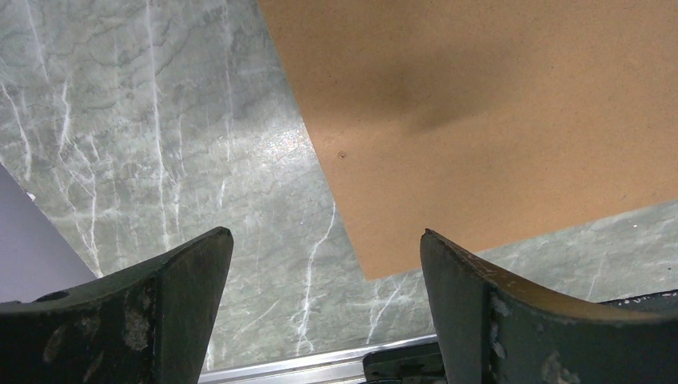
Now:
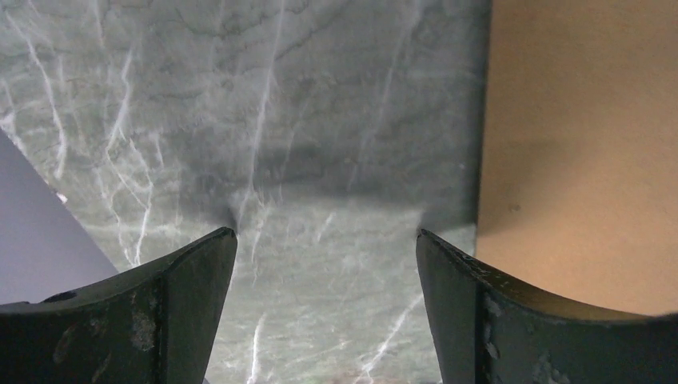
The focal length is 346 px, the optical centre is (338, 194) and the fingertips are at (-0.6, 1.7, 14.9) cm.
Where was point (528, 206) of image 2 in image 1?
[351, 153]
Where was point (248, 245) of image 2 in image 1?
[172, 217]
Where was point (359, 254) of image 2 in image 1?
[255, 214]
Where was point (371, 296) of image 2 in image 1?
[277, 252]
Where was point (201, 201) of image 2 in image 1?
[130, 184]
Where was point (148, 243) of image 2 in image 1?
[99, 227]
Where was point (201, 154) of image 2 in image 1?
[123, 147]
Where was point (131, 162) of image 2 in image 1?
[77, 160]
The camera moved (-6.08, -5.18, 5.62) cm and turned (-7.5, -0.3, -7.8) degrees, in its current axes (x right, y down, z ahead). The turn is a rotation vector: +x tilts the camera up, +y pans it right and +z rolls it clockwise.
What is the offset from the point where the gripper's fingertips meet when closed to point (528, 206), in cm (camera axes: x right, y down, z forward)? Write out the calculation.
Same point in image 1: (351, 153)
Lens distortion: small
Without the rotation = (351, 153) rotated by (7.5, 0.3, 7.8) degrees = (362, 109)
Shift in x = 362 - 528 = -166 px
Pixels from centre = 362 - 338 = 24 px
Depth = (focal length * move right - pixels from centre * move ahead) / shift = (346 * (-6.08) - 24 * 5.62) / (-166) = (-2103.68 - 134.88) / (-166) = -2238.56 / (-166) = 13.5 cm
Right of the camera = (x - centre x) * depth / focal length = (528 - 338) * 13.5 / 346 = 7.4 cm
Down from the camera = (y - centre y) * depth / focal length = (206 - 194) * 13.5 / 346 = 0.5 cm
Offset = (right, down, depth) - fingertips = (7.4, 0.5, 13.5) - (-0.6, 1.7, 14.9) = (8.0, -1.2, -1.4) cm
Would closing now pinch that exact spot? no
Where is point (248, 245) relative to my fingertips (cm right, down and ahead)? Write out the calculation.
Same point in image 1: (172, 217)
Lens distortion: small
Without the rotation = (172, 217) rotated by (7.5, 0.3, 7.8) degrees = (175, 149)
Shift in y = 149 - 245 = -96 px
Pixels from centre = 149 - 194 = -45 px
Depth = (focal length * move down - pixels from centre * move ahead) / shift = (346 * (-5.18) - (-45) * 5.62) / (-96) = (-1792.28 - (-252.9)) / (-96) = -1539.38 / (-96) = 16.0 cm
Right of the camera = (x - centre x) * depth / focal length = (248 - 338) * 16.0 / 346 = -4.2 cm
Down from the camera = (y - centre y) * depth / focal length = (245 - 194) * 16.0 / 346 = 2.4 cm
Offset = (right, down, depth) - fingertips = (-4.2, 2.4, 16.0) - (-0.6, 1.7, 14.9) = (-3.6, 0.7, 1.1) cm
Would closing now pinch that exact spot? maybe
